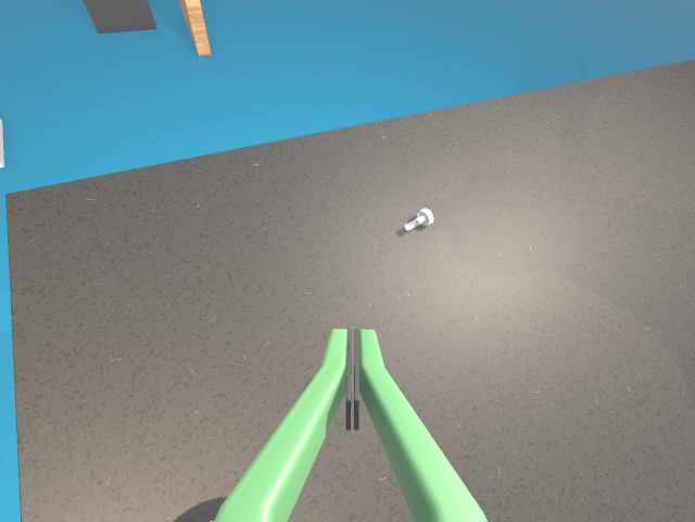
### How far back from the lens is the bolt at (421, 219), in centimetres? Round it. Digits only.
38

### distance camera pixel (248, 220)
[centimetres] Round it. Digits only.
36

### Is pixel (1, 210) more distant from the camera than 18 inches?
Yep

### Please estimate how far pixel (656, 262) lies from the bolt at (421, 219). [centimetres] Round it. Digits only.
31

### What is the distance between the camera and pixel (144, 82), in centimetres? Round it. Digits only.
140

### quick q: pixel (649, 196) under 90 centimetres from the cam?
Yep

